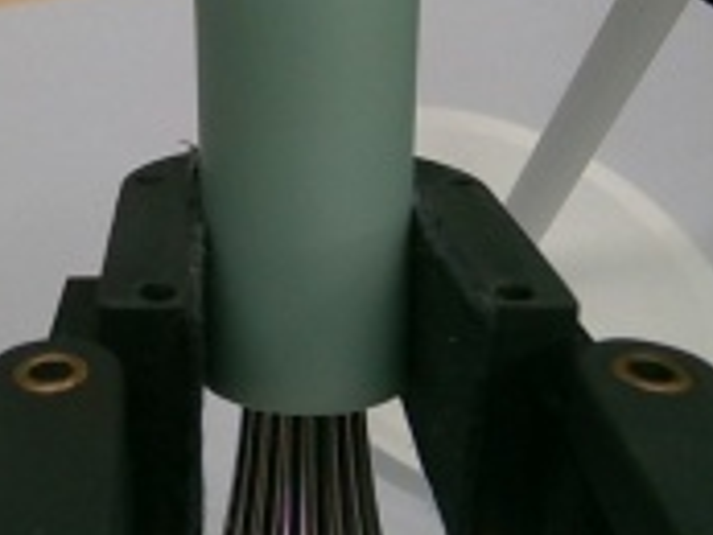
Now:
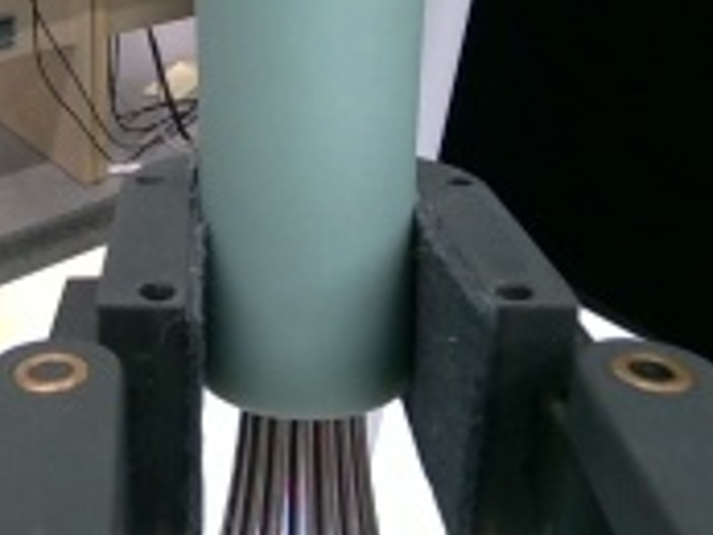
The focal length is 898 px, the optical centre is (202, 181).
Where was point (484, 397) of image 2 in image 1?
on the gripper
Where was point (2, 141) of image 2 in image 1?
out of view
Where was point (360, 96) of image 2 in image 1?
moved
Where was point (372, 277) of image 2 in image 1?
moved
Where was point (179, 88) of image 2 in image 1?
out of view
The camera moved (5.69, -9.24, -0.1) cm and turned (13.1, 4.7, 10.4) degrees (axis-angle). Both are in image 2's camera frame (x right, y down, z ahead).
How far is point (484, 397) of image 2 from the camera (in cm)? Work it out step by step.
In image 1: it moves with the camera, so can't triangulate
Depth by eye ≈ 7.8 cm
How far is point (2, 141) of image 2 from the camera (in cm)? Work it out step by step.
In image 1: out of view, so can't triangulate
Depth by eye ≈ 206.5 cm
